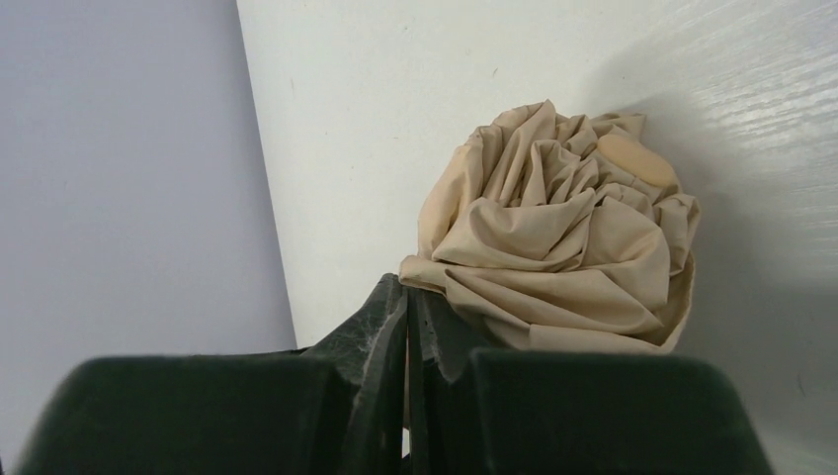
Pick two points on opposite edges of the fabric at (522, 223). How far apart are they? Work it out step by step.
Actual size ≈ 7.6 cm
Endpoints: (422, 208), (690, 248)
Size in the image = √((690 − 422)² + (248 − 208)²) = 271 px
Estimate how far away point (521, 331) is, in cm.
10.1
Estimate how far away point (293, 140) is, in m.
0.543
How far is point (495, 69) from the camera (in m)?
0.190
